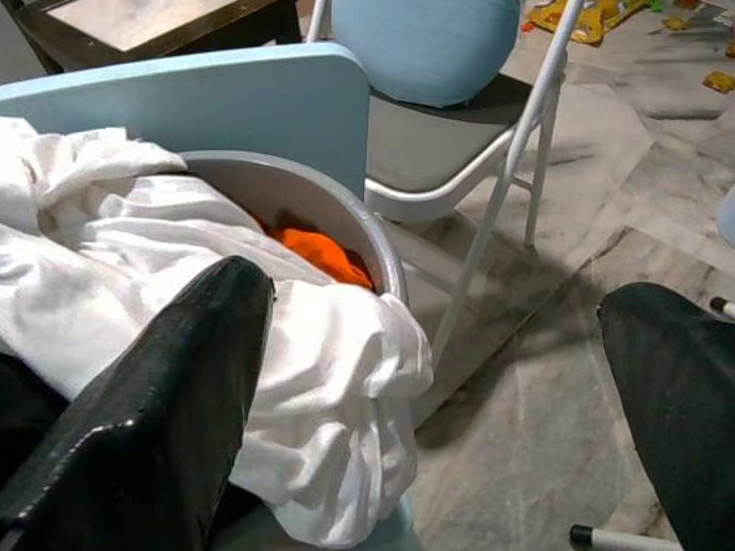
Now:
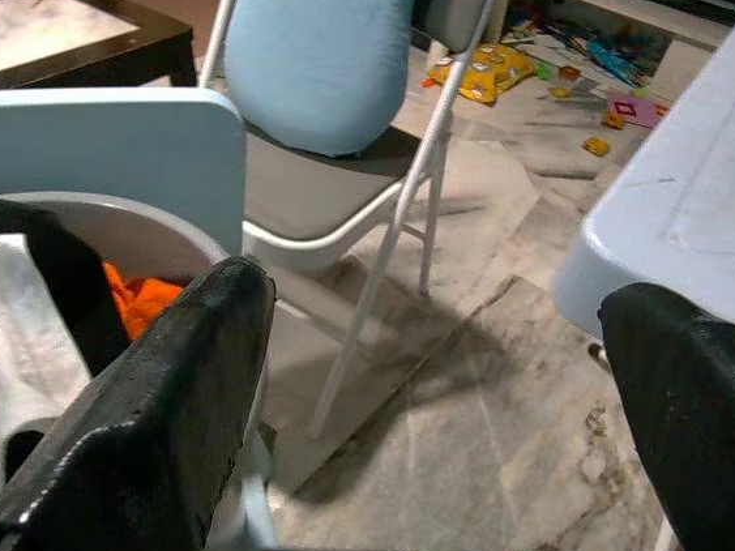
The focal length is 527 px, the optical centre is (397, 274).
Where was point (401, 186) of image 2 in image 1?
[512, 134]
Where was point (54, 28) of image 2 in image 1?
[173, 2]
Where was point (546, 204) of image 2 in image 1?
[661, 149]
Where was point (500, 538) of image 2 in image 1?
[615, 493]
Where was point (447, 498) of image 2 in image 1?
[558, 449]
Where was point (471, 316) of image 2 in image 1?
[580, 269]
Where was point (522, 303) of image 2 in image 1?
[635, 255]
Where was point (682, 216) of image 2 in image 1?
out of view
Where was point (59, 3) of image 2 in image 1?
out of view
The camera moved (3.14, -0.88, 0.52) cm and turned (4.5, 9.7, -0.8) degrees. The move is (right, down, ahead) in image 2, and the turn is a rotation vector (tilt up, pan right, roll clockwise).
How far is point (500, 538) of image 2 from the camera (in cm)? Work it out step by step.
Same point in image 1: (615, 493)
Lens distortion: small
Corrected for the turn = (615, 493) rotated by (-4.5, -9.7, 0.8) degrees = (519, 532)
Parallax in x = 519 - 500 = 19 px
Pixels from centre = 519 - 397 = 122 px
Depth = (focal length * move right - pixels from centre * move ahead) / parallax = (527 * 3.14 - 122 * 0.52) / 19 = (1654.78 - 63.44) / 19 = 1591.34 / 19 = 83.8 cm
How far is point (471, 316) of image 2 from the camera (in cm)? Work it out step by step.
Same point in image 1: (580, 269)
Lens distortion: small
Corrected for the turn = (580, 269) rotated by (-4.5, -9.7, 0.8) degrees = (485, 312)
Parallax in x = 485 - 471 = 14 px
Pixels from centre = 485 - 397 = 88 px
Depth = (focal length * move right - pixels from centre * move ahead) / parallax = (527 * 3.14 - 88 * 0.52) / 14 = (1654.78 - 45.76) / 14 = 1609.02 / 14 = 114.9 cm
